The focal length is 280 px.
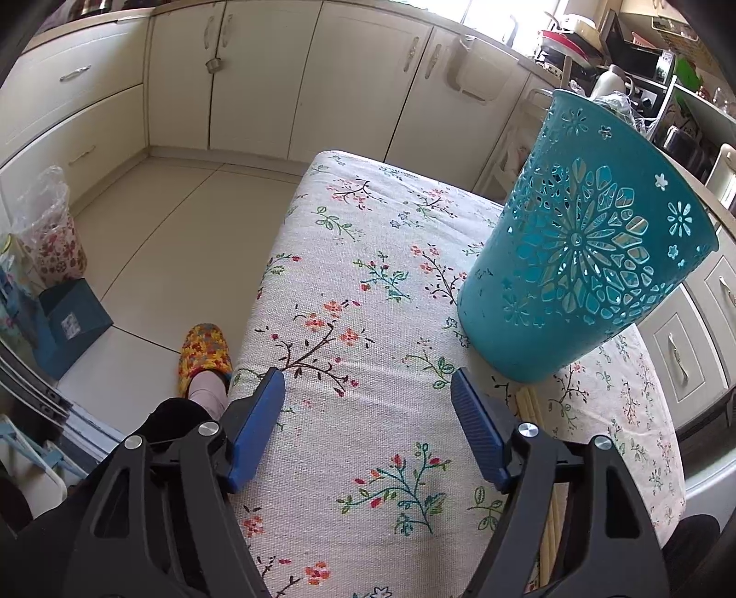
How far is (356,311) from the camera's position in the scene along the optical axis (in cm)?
16.4

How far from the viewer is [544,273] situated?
0.395ft

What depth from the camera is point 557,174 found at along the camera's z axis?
0.10 meters

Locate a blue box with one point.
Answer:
(68,322)

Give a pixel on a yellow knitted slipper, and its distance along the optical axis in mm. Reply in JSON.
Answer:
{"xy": [204, 350], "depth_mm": 458}

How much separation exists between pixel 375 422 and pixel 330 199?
0.18m

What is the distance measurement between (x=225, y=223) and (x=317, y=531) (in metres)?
0.90

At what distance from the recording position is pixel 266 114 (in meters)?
0.85

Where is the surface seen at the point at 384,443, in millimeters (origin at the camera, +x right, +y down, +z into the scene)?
(8, 67, 119)

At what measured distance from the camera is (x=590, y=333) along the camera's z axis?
11.6 centimetres

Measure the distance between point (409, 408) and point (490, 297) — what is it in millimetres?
80

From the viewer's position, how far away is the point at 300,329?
14.5 centimetres

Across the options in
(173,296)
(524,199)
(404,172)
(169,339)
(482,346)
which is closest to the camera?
(524,199)

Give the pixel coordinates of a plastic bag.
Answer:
(48, 239)

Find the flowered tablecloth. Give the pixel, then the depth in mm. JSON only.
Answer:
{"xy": [368, 239], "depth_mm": 211}

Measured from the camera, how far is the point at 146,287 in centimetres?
57.5

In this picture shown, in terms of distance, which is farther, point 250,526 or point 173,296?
point 173,296

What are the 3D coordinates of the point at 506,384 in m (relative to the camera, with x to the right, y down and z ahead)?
(0.091, 0.056, 0.163)

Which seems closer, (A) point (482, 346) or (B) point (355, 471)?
(B) point (355, 471)

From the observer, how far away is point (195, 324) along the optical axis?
1.854ft

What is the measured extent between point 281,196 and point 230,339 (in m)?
0.60

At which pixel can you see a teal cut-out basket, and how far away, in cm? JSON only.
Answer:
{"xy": [584, 258], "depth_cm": 10.0}
